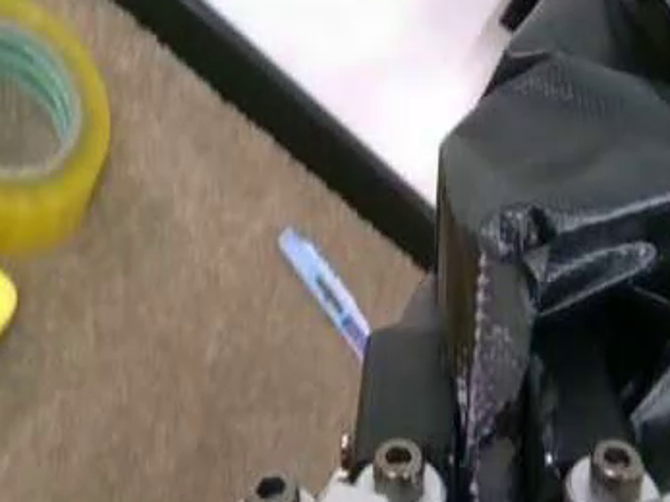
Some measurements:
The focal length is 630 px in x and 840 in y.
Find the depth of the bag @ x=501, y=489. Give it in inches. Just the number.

4

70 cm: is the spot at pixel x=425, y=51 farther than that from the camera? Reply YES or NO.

NO.

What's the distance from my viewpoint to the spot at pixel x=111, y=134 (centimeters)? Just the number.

48

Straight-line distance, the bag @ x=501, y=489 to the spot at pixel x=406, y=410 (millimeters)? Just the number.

18

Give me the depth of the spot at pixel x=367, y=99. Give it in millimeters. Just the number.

504

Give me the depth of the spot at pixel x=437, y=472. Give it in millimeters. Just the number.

91

